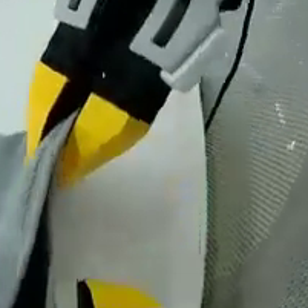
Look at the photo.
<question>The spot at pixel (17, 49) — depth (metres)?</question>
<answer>The camera is 0.366 m from the spot at pixel (17, 49).</answer>
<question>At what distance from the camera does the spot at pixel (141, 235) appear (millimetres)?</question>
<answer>Approximately 226 mm.</answer>
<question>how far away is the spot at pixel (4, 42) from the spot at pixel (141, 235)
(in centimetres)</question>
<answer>Close to 31.7 cm.</answer>
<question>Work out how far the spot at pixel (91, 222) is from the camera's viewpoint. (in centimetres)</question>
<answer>It's about 22.5 cm away.</answer>
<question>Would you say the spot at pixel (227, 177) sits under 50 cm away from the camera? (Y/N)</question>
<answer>Y</answer>
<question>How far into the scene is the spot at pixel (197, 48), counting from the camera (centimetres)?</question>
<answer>The camera is 11.9 cm from the spot at pixel (197, 48).</answer>
